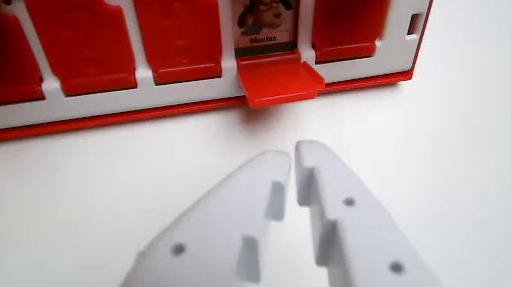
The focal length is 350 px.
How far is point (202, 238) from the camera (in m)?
0.067
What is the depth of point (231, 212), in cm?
7.4
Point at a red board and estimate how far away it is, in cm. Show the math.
Position in the image: (83, 34)
Edges: (44, 49), (126, 29)
Apparent size = sqrt((126 - 44)^2 + (49 - 29)^2) = 84 px
Actual size: about 2.7 cm
Distance = focal length * actual size / apparent size = 350 * 2.7 / 84 = 11.3 cm
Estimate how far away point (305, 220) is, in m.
0.144
